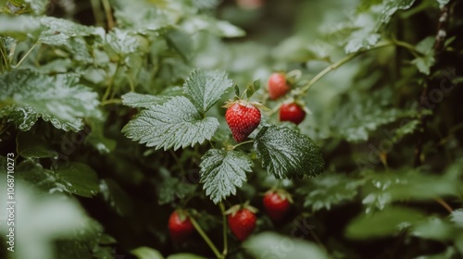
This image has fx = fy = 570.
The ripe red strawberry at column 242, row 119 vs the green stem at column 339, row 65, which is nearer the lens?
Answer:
the ripe red strawberry
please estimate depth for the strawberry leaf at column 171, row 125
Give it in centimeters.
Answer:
about 28.0 centimeters
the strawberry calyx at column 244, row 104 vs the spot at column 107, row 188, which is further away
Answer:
the spot at column 107, row 188
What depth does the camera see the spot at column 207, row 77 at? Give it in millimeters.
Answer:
about 304 millimeters
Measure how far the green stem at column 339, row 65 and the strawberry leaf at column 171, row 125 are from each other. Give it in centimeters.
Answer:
about 12.9 centimeters
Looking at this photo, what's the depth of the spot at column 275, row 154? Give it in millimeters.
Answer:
about 282 millimeters
